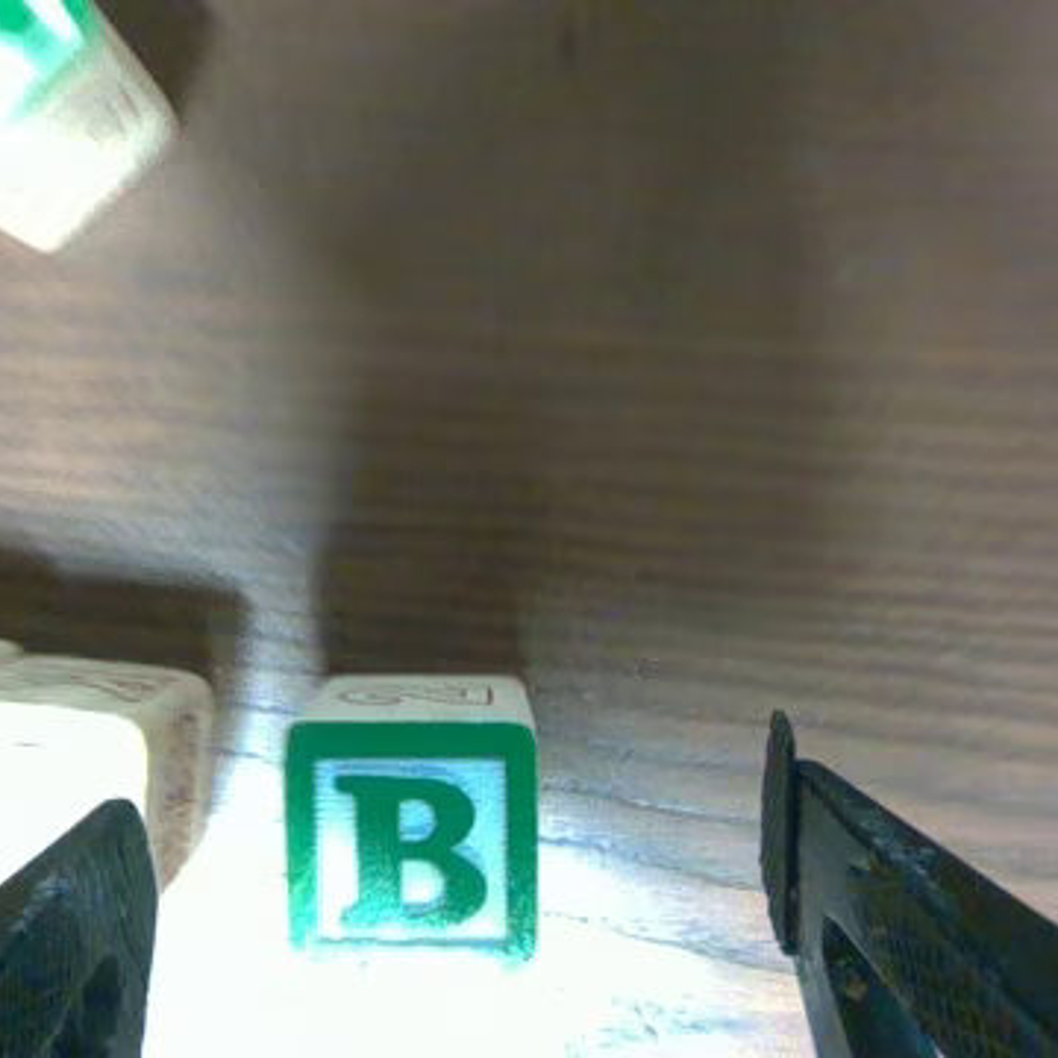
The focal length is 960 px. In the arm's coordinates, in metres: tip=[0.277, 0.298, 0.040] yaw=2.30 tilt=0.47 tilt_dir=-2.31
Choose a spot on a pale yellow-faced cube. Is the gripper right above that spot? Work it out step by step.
Pale yellow-faced cube: at (39, 794)
Where the gripper would land: (445, 832)
Offset right in the picture: about -0.048 m
Offset up in the picture: about 0.003 m
Picture right, in the arm's axes = (cos(yaw), sin(yaw)) = (cos(2.30), sin(2.30)) = (-0.666, 0.746)
Picture up, in the arm's axes = (-sin(yaw), cos(yaw)) = (-0.746, -0.666)
Move = offset right * picture right + offset up * picture up = -0.048 * (-0.666, 0.746) + 0.003 * (-0.746, -0.666) = (0.030, -0.038) m
New position = tip + move = (0.277, 0.298) + (0.030, -0.038) = (0.307, 0.260) m
Distance to move = sqrt(0.030^2 + (-0.038)^2) = 0.048 m
Lined up (within 0.02 m)? 0.048 >= 0.02, so no
